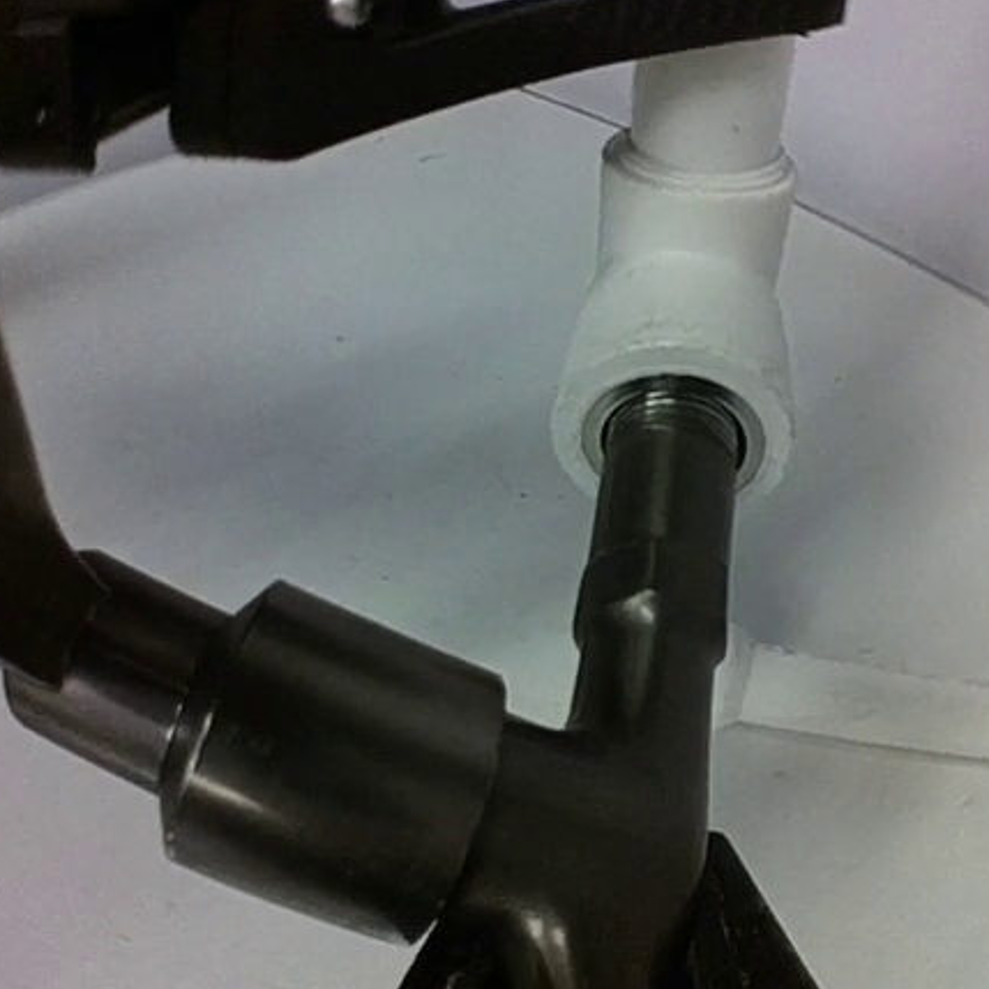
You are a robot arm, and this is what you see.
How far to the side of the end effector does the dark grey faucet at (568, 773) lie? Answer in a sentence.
It comes to 0.2 inches to the left.
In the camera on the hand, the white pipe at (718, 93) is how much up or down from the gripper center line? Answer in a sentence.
That's 3.6 inches up, gripper frame.
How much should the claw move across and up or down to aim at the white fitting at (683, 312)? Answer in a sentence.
Shift it 0.4 inches to the right and 2.2 inches up.
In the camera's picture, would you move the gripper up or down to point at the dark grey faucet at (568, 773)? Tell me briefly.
In the picture, up.
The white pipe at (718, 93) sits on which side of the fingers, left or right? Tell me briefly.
Right for the white pipe at (718, 93).
